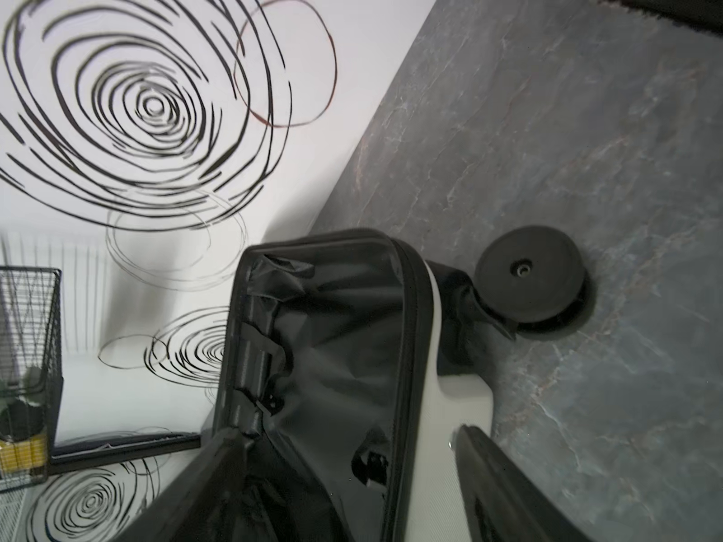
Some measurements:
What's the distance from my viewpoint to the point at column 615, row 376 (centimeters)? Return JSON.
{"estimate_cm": 18.3}
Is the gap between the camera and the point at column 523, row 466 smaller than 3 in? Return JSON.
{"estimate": false}
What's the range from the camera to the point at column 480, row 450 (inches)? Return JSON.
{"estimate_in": 3.3}
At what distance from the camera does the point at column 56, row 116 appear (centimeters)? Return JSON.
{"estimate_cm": 29.1}
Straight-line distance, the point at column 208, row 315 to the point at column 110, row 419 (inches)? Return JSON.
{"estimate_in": 17.6}
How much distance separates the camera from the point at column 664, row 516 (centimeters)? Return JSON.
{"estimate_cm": 16.1}
